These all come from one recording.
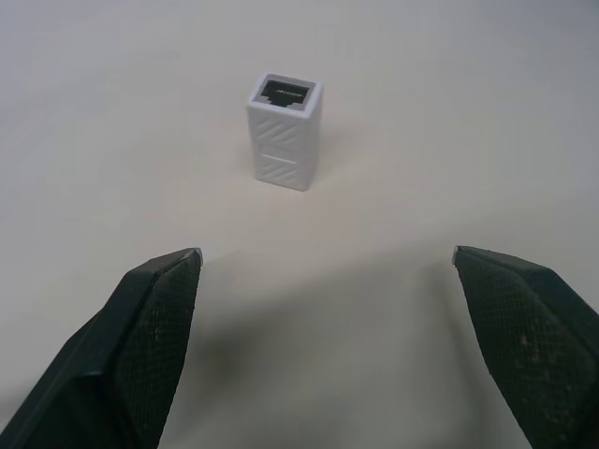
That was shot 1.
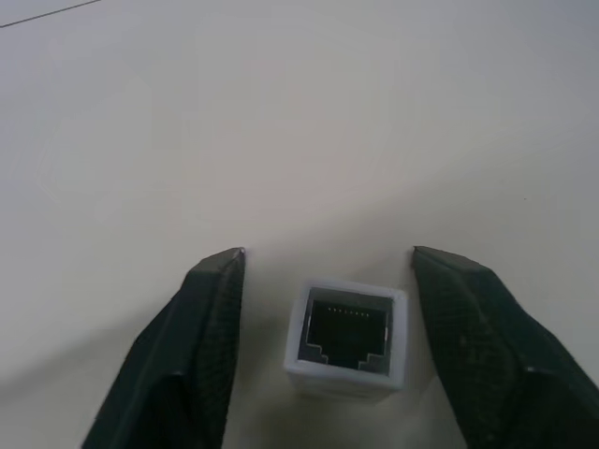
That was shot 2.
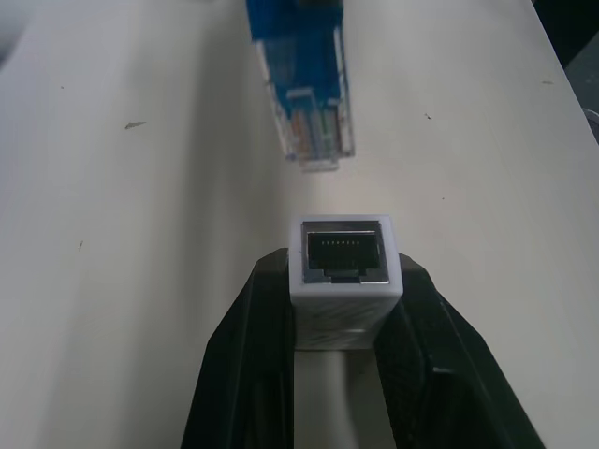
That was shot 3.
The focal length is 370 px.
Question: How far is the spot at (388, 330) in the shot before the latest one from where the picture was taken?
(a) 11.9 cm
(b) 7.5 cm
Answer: (b)

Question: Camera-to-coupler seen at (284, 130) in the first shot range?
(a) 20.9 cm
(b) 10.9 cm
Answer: (b)

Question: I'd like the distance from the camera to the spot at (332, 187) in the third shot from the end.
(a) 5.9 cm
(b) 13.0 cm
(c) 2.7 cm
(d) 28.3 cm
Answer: (b)

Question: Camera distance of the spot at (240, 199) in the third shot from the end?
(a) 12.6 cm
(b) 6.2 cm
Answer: (a)

